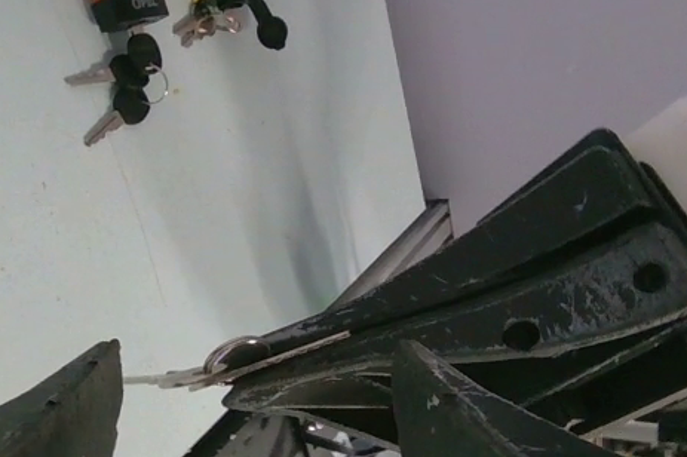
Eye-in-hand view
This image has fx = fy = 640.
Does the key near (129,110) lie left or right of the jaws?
To line up with the key near (129,110), the gripper must shift left.
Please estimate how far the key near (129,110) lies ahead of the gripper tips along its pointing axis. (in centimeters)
The along-axis distance from the fingertips to the key near (129,110) works out to 23.3 cm.
